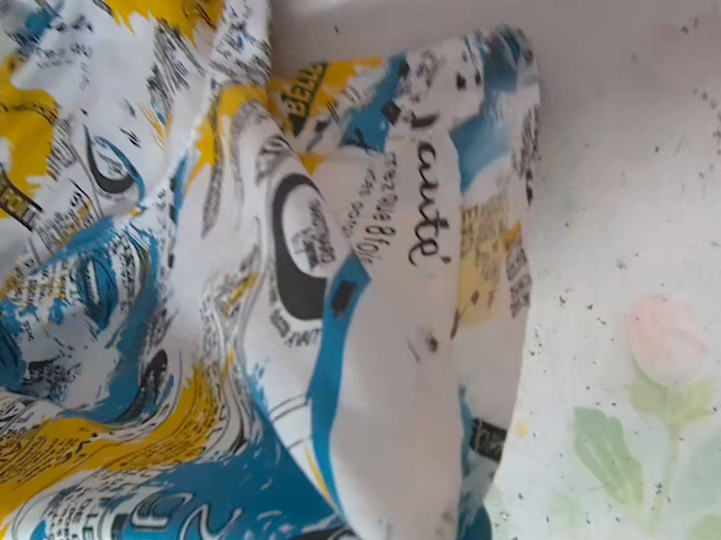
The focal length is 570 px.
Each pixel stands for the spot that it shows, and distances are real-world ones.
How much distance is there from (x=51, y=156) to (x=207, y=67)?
6.67 inches

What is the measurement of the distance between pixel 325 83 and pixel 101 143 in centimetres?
20.0

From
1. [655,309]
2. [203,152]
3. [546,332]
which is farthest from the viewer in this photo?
[203,152]

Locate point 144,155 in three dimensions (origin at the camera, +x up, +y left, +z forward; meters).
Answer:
(0.072, 0.142, 0.421)

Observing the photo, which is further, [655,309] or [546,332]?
[546,332]

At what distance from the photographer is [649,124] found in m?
0.261

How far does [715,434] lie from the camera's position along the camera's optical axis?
9.64 inches

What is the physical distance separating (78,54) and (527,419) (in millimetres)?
392

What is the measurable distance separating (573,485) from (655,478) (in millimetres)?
42

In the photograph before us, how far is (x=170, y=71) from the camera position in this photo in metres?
0.395

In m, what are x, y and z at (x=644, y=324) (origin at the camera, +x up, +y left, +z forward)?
(-0.026, -0.141, 0.263)

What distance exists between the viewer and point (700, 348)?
24.8 cm

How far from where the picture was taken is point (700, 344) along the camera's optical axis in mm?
248

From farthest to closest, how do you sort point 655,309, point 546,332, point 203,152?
point 203,152
point 546,332
point 655,309

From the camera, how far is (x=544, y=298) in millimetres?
292

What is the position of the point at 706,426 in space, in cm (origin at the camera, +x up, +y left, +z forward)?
(-7.0, -16.5, 24.7)

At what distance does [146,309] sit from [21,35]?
0.260 meters

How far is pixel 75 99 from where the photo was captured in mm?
459

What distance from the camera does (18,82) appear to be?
496 mm

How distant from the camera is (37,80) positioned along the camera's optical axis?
48.2 cm

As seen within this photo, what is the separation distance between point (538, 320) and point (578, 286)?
0.028 meters
